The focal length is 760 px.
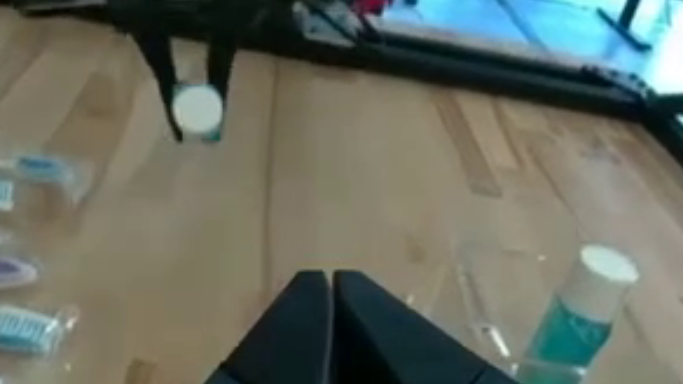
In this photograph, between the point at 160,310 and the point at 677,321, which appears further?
the point at 677,321

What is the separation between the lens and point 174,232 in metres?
0.416

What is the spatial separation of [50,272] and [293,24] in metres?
0.390

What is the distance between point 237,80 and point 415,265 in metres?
0.251

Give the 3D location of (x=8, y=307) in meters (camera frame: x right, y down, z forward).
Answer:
(-0.147, 0.051, 0.324)

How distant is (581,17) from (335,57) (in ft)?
12.675

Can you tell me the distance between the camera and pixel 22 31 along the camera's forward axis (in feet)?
1.995

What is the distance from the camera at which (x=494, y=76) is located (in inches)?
28.34

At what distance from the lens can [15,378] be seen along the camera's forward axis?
0.298 metres

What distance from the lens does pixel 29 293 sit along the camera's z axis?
0.341 metres

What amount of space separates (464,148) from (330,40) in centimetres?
17.2

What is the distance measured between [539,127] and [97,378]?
18.49 inches

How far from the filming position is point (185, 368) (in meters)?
0.330

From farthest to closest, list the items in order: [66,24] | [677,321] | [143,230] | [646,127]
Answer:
[646,127] > [66,24] > [677,321] > [143,230]

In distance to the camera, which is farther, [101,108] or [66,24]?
[66,24]

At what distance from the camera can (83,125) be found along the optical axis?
495 mm

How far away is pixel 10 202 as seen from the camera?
396 mm

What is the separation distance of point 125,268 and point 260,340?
0.314 metres

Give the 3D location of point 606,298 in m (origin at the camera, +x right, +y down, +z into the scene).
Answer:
(0.095, 0.038, 0.286)

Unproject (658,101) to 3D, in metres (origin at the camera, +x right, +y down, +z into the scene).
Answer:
(0.290, -0.084, 0.730)

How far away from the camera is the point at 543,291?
1.485 ft

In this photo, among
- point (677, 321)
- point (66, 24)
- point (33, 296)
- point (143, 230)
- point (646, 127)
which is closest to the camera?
point (33, 296)
